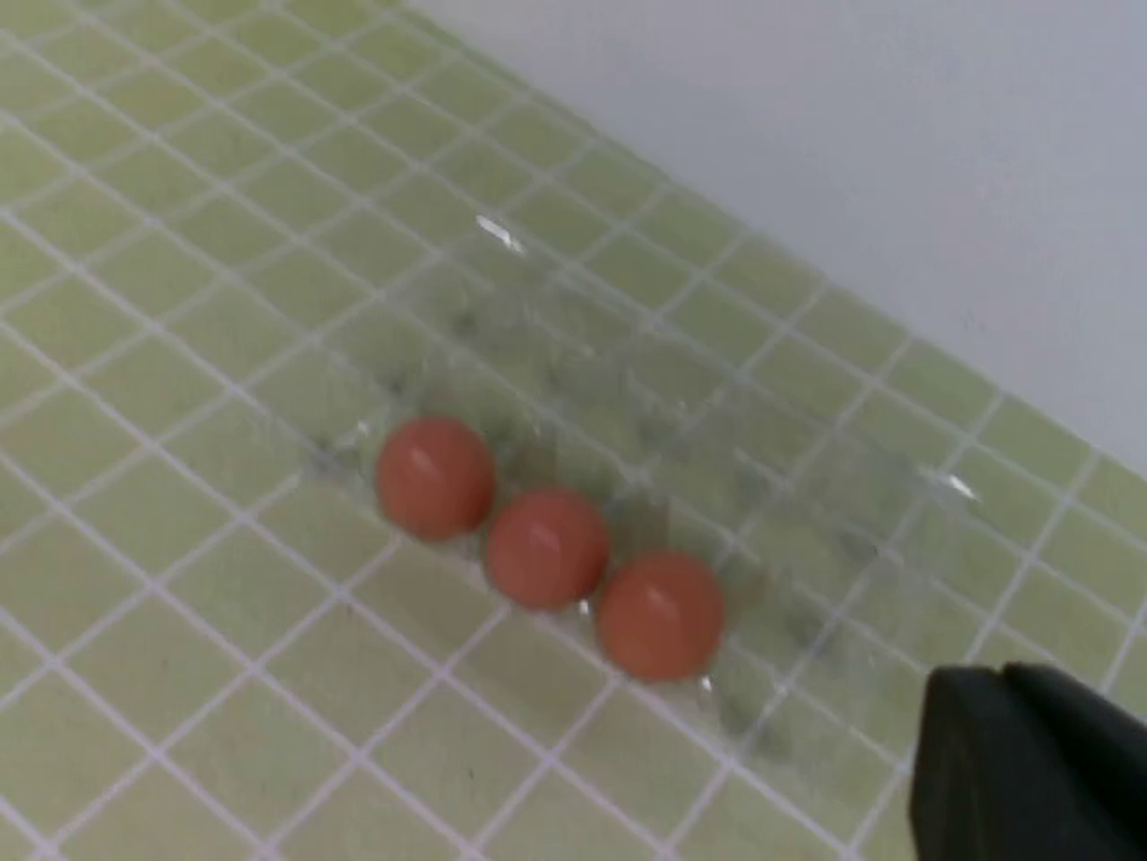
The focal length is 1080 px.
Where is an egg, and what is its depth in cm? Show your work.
Pixel: (545, 546)
Edge pixels: (486, 548), (606, 548)
Size in the image = 606 - 486 = 120 px
True size ≈ 4.3 cm
Distance from the camera = focal length * true size / size in the image = 1080 * 4.3 / 120 = 38.7 cm
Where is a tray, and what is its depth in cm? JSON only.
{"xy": [717, 411], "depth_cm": 47.6}
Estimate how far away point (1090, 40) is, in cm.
40.6
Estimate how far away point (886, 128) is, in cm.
47.8
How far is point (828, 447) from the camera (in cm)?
47.7
